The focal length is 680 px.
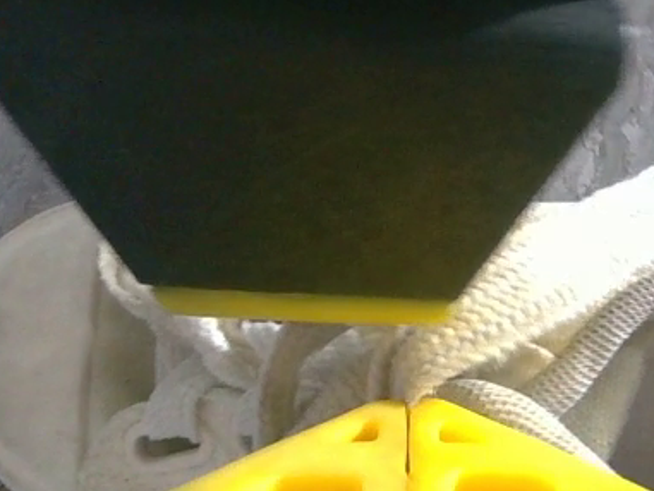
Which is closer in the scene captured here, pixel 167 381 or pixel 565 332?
pixel 565 332

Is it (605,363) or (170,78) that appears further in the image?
(605,363)

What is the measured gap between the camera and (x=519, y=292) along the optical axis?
0.103 meters

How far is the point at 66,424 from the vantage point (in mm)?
161

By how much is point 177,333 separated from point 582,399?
8.5cm

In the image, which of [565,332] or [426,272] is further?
[565,332]

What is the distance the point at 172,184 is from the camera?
6.3cm

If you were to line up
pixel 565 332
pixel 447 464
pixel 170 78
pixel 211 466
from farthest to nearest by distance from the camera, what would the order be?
1. pixel 211 466
2. pixel 565 332
3. pixel 447 464
4. pixel 170 78

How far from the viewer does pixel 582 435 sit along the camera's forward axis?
106mm

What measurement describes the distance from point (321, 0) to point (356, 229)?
2.5 cm

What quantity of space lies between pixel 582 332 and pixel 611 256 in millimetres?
14

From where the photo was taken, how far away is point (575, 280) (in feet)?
0.343

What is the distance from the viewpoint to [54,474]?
163mm

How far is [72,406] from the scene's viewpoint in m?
0.161

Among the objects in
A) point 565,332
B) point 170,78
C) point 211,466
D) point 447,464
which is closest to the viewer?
point 170,78

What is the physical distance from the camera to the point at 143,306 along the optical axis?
0.510ft

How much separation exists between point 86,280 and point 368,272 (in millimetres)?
110

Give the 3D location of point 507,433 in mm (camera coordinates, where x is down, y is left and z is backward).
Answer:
(22, -21, -79)

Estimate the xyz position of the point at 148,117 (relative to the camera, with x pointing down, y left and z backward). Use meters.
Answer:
(-0.011, 0.015, -0.056)

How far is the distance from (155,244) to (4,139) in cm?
20.1

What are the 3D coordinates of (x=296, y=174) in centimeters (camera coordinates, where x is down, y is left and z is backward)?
(-0.6, 0.3, -6.1)

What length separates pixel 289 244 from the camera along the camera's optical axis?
69mm

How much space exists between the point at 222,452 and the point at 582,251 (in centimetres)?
8.2
